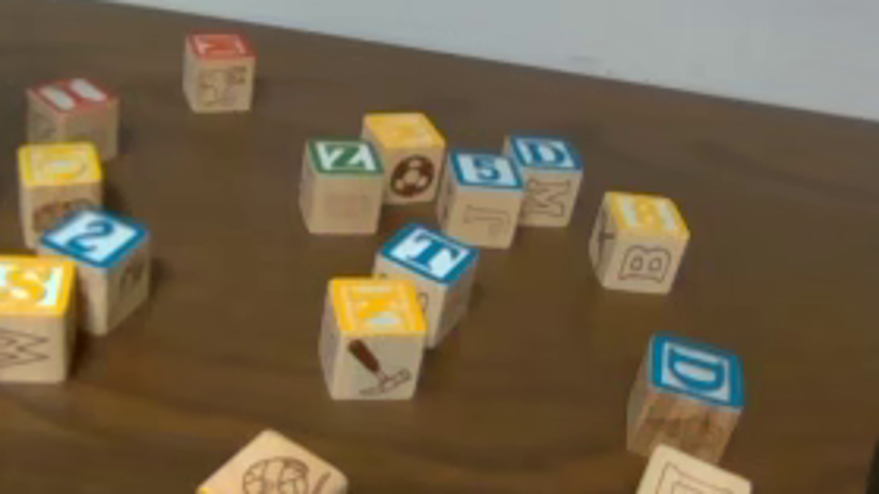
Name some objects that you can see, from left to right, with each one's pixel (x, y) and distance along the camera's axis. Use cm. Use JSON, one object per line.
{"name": "yellow wooden alphabet block", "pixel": [61, 180], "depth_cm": 38.9}
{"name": "yellow wooden alphabet block", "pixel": [77, 108], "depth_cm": 43.9}
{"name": "yellow wooden alphabet block", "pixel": [111, 253], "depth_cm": 35.2}
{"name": "yellow wooden alphabet block", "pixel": [218, 70], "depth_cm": 50.6}
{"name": "yellow wooden alphabet block", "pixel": [341, 187], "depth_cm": 42.8}
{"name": "yellow wooden alphabet block", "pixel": [373, 328], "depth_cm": 33.8}
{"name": "yellow wooden alphabet block", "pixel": [411, 149], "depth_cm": 45.2}
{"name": "yellow wooden alphabet block", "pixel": [480, 199], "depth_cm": 43.2}
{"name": "yellow wooden alphabet block", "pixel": [637, 243], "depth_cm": 41.9}

